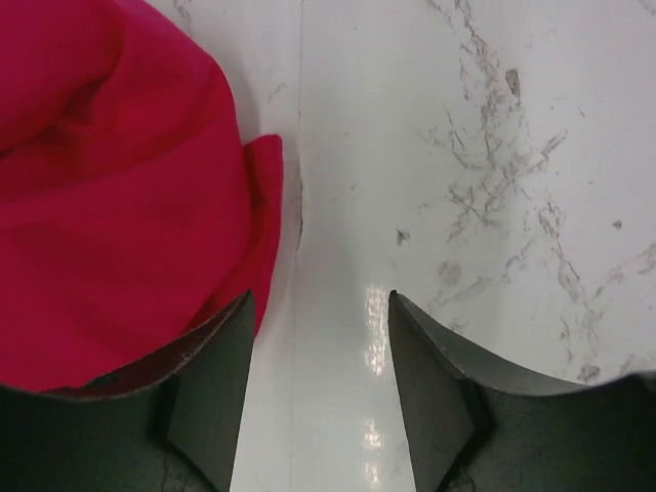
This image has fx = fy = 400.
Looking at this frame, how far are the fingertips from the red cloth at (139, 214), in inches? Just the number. 3.3
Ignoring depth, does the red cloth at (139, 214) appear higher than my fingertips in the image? yes
